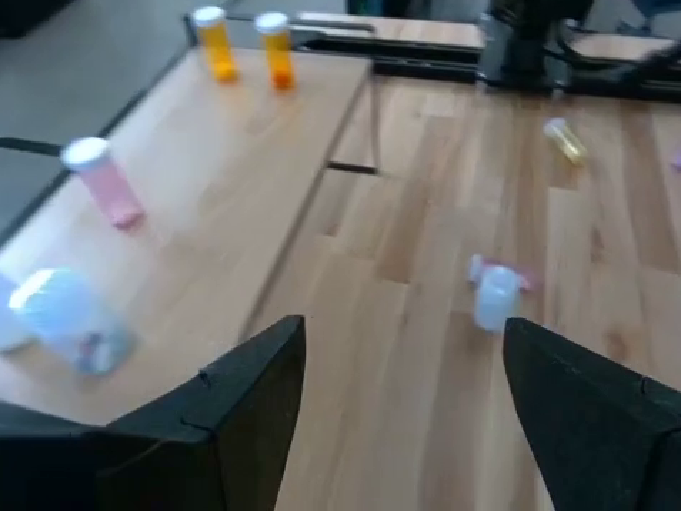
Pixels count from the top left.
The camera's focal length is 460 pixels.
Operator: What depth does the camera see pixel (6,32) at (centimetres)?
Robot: ~272.8 cm
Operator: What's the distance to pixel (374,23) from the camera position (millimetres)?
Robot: ~804 mm
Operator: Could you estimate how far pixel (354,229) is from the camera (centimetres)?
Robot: ~51.6 cm
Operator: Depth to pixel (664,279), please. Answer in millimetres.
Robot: ~432 mm
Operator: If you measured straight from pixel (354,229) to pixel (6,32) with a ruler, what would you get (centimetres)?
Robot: ~316.5 cm
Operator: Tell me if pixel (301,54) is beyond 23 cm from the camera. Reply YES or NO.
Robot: YES
